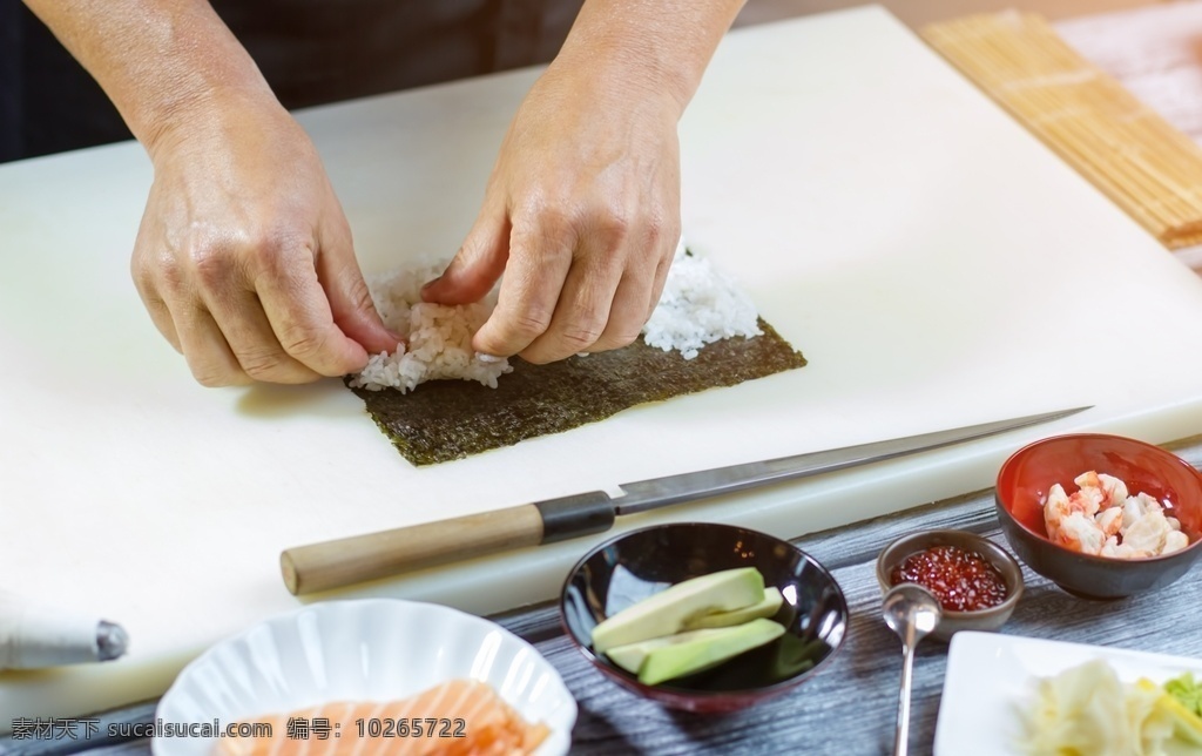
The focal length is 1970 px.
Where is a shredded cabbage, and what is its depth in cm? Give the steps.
Location: (1095, 715)
Edges: (1024, 711), (1170, 719)
Apparent size = sqrt((1170 - 1024)**2 + (719 - 711)**2) = 146 px
Real size ~ 5.5 cm
Distance = focal length * real size / apparent size = 1970 * 5.5 / 146 = 74.2 cm
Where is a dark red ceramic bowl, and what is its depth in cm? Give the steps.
Location: (693, 559)
Edges: (567, 581), (844, 634)
Apparent size = sqrt((844 - 567)**2 + (634 - 581)**2) = 282 px
Real size ~ 11.4 cm
Distance = focal length * real size / apparent size = 1970 * 11.4 / 282 = 79.6 cm
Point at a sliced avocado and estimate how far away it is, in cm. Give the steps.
Location: (680, 607)
Edges: (593, 640), (762, 575)
Apparent size = sqrt((762 - 593)**2 + (640 - 575)**2) = 181 px
Real size ~ 7.1 cm
Distance = focal length * real size / apparent size = 1970 * 7.1 / 181 = 77.3 cm
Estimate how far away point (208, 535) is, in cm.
85.8
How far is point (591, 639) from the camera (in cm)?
77.6
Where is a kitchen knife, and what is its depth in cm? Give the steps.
Location: (587, 510)
Edges: (287, 575), (1086, 407)
Apparent size = sqrt((1086 - 287)**2 + (575 - 407)**2) = 816 px
Real size ~ 34.3 cm
Distance = focal length * real size / apparent size = 1970 * 34.3 / 816 = 82.8 cm
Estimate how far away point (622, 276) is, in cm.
91.6
